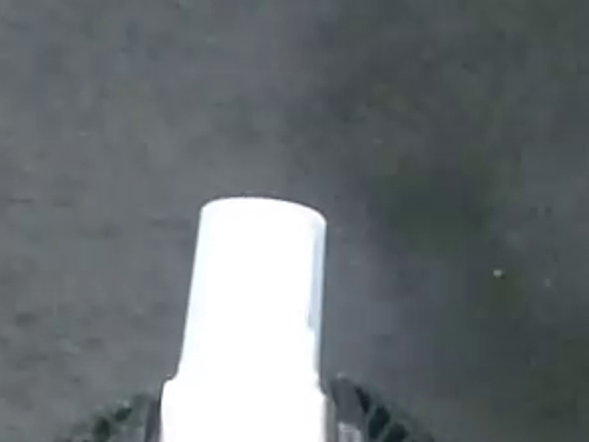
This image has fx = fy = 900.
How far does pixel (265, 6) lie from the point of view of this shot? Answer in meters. 0.149
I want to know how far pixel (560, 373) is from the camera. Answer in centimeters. 17.1
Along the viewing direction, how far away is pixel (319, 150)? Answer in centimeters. 15.7
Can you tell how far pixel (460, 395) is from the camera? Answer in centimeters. 17.3
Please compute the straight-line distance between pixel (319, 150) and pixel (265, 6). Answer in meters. 0.025
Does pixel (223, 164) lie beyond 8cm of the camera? Yep.
